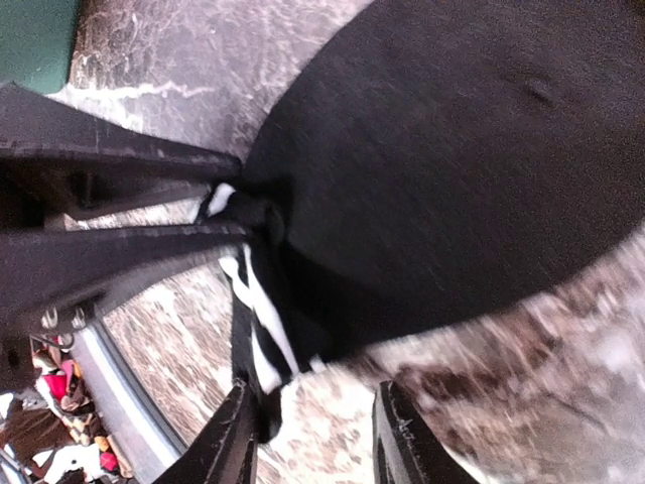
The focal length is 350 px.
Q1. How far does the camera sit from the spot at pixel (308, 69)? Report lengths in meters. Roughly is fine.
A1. about 0.08 meters

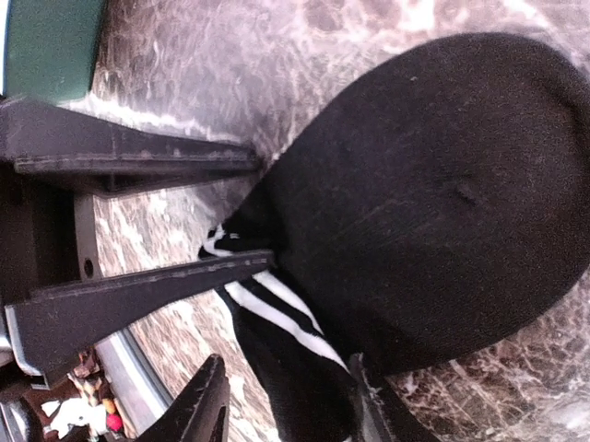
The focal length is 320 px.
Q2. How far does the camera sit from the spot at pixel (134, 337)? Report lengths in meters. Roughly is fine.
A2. about 0.28 meters

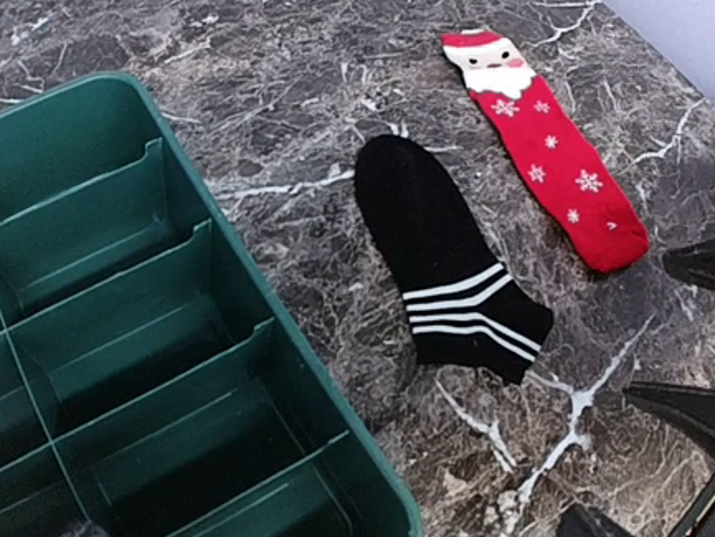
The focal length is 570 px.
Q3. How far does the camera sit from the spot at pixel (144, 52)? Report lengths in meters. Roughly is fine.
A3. about 0.42 meters

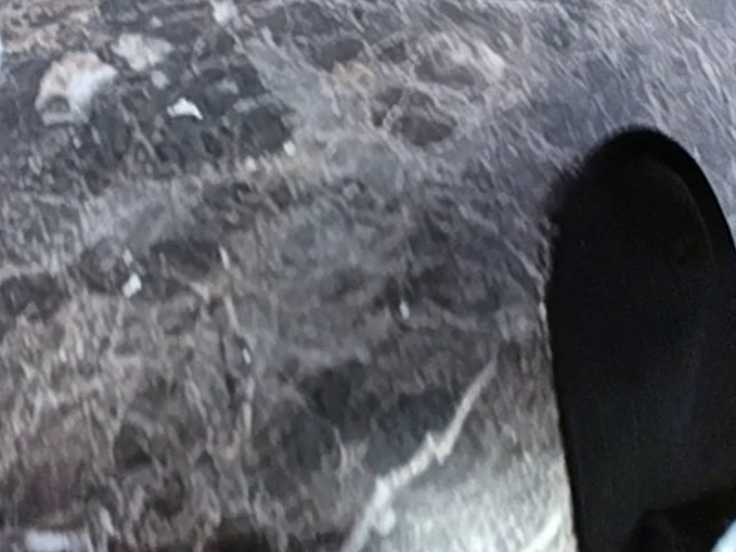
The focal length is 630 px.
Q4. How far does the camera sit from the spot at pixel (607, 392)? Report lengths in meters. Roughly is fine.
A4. about 0.13 meters

